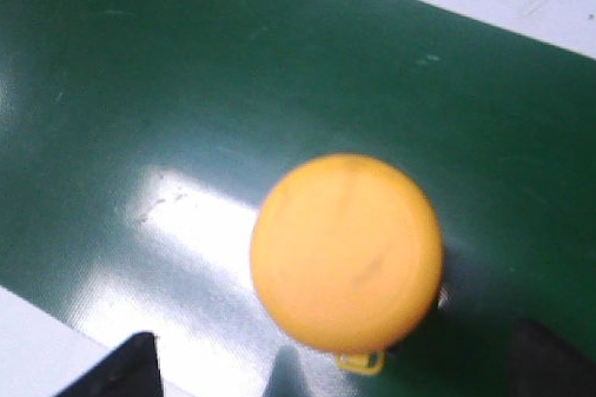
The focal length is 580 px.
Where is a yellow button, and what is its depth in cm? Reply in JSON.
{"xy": [348, 250], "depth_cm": 10.0}
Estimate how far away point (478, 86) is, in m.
0.189
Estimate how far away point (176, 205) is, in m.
0.198
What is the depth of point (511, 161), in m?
0.183
